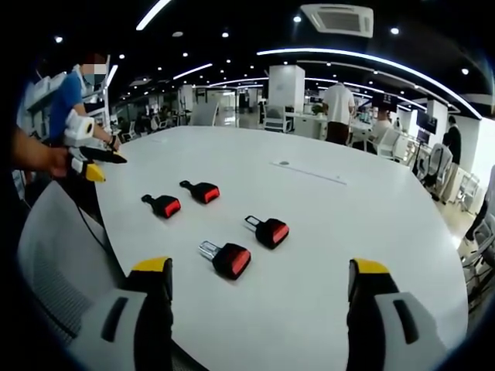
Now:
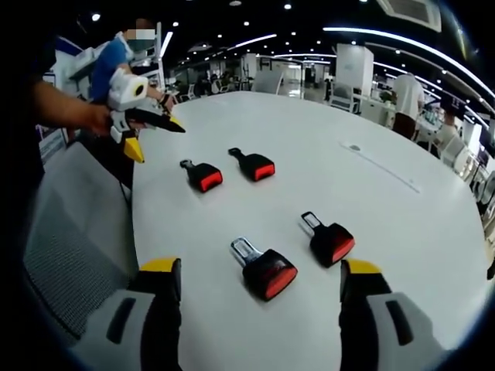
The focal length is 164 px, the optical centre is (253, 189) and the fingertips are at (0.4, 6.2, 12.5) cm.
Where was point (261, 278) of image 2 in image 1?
[226, 262]
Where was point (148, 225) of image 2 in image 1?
[126, 248]
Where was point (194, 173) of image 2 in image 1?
[157, 204]
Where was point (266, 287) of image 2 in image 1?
[231, 266]
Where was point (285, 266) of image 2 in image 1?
[241, 250]
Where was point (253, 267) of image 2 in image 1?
[218, 257]
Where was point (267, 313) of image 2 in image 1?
[238, 288]
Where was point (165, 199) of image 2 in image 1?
[136, 227]
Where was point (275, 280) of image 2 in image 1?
[235, 259]
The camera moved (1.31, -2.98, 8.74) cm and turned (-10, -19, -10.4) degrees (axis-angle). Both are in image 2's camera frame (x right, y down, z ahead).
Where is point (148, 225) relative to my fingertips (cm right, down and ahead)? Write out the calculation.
Match in image 1: (126, 248)
Lens distortion: too large to triangulate
Depth by eye ≈ 24.0 cm
Right of the camera ≈ -18.6 cm
Down from the camera ≈ 6.4 cm
Offset = (right, down, depth) - fingertips = (-18.6, 6.4, 24.0) - (0.4, 6.2, 12.5) = (-19.0, 0.2, 11.5) cm
Would closing now pinch that exact spot? no
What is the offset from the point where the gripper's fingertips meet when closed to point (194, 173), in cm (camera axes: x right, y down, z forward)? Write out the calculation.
Match in image 1: (157, 204)
Lens distortion: too large to triangulate
Depth by eye ≈ 29.9 cm
Right of the camera ≈ -11.4 cm
Down from the camera ≈ -3.0 cm
Offset = (right, down, depth) - fingertips = (-11.4, -3.0, 29.9) - (0.4, 6.2, 12.5) = (-11.8, -9.2, 17.4) cm
Would closing now pinch that exact spot? no
